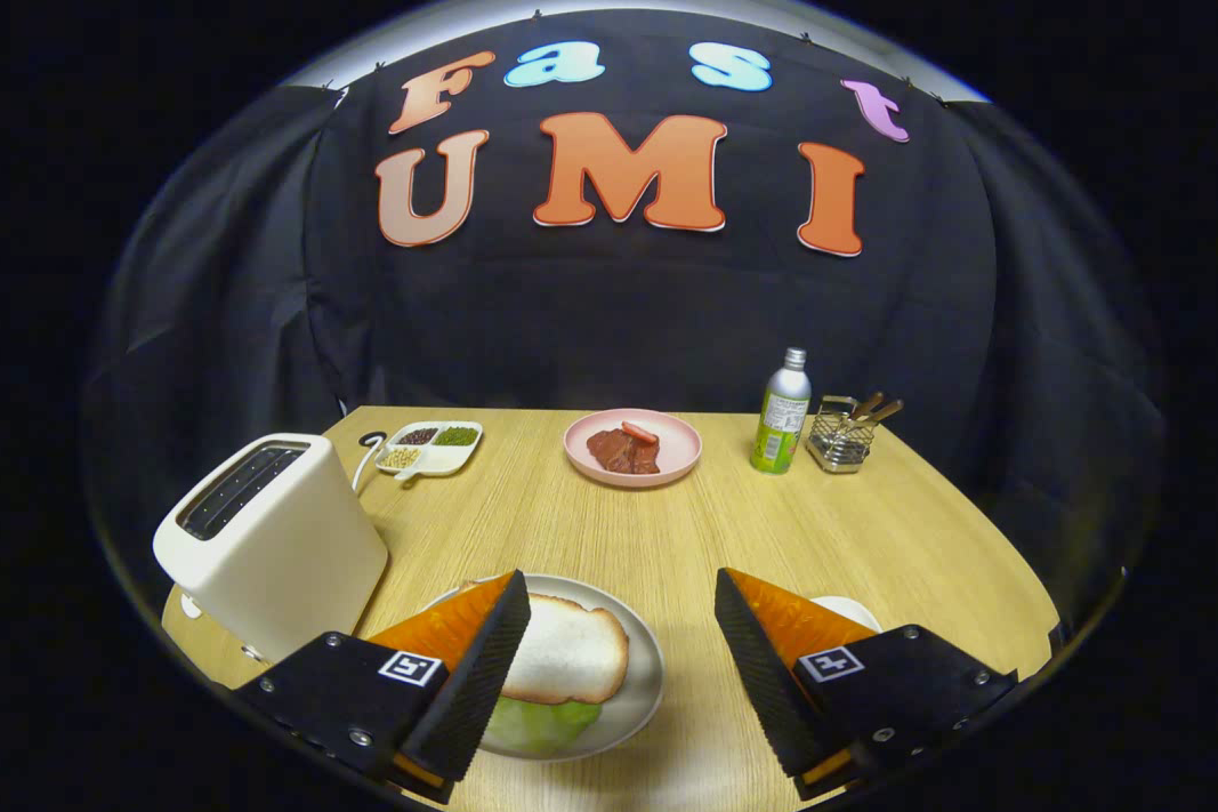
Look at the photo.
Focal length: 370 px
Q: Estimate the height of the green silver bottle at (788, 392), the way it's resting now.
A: about 7.9 inches
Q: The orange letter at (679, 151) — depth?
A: about 20.4 inches
